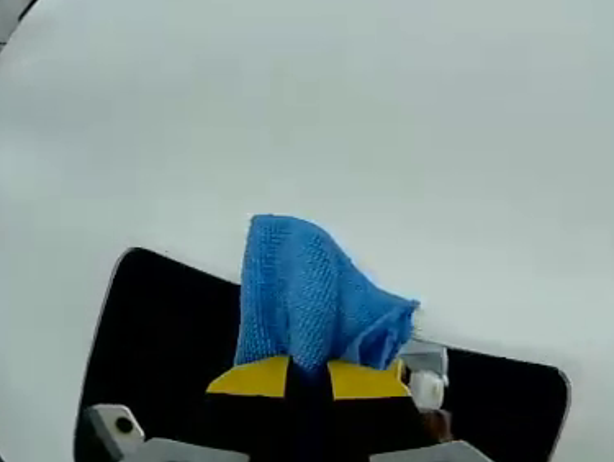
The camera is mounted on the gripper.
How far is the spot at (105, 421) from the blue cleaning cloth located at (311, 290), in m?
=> 0.143 meters
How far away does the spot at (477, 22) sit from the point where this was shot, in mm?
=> 167 millimeters
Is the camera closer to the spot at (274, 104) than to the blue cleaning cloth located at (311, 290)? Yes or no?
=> no
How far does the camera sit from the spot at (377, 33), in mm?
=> 179 millimeters
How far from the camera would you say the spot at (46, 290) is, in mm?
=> 185 millimeters
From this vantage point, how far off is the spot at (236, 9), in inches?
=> 8.5 inches
